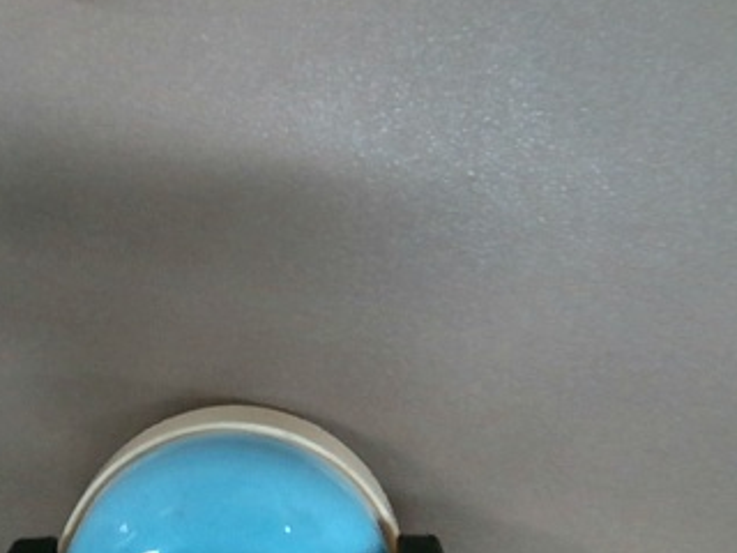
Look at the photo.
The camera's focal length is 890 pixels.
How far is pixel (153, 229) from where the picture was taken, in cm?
Pixel (153, 229) sits about 16.5 centimetres away.
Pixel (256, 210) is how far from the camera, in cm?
Looks like 16.7 centimetres.
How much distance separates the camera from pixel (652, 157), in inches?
The camera is 6.8 inches from pixel (652, 157).
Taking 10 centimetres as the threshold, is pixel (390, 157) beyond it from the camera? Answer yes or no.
Yes.
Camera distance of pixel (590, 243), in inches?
About 6.9 inches from the camera.
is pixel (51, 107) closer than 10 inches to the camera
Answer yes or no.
Yes.
